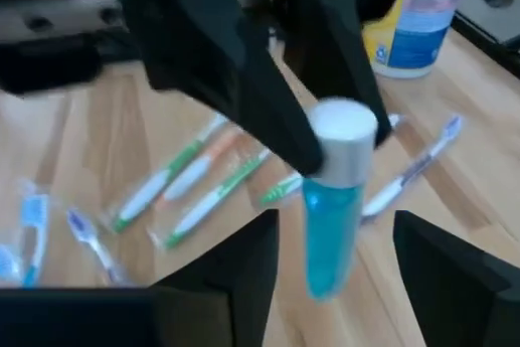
How far are the tips of the gripper jaws from the small blue tube at pixel (335, 208)? [cm]
0.5 cm
